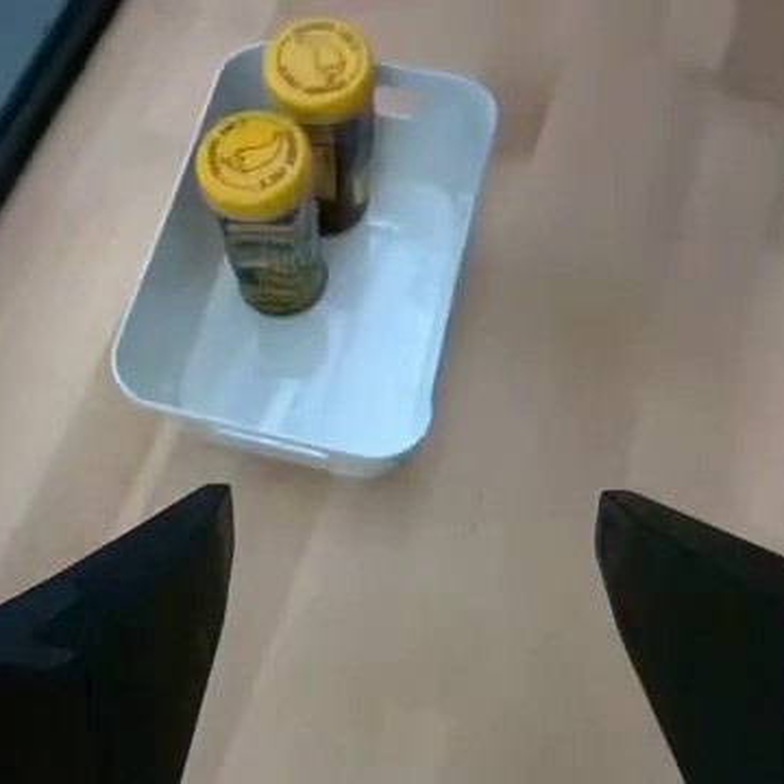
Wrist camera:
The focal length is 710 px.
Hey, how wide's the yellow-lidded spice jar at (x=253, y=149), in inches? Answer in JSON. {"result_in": 1.7}
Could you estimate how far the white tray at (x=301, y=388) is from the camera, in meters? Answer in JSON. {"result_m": 0.375}
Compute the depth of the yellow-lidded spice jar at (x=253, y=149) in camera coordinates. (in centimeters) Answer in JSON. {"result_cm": 29.3}
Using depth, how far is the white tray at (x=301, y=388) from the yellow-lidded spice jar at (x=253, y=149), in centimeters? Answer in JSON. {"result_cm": 12.9}
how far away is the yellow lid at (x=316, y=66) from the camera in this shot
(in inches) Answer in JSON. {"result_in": 12.1}
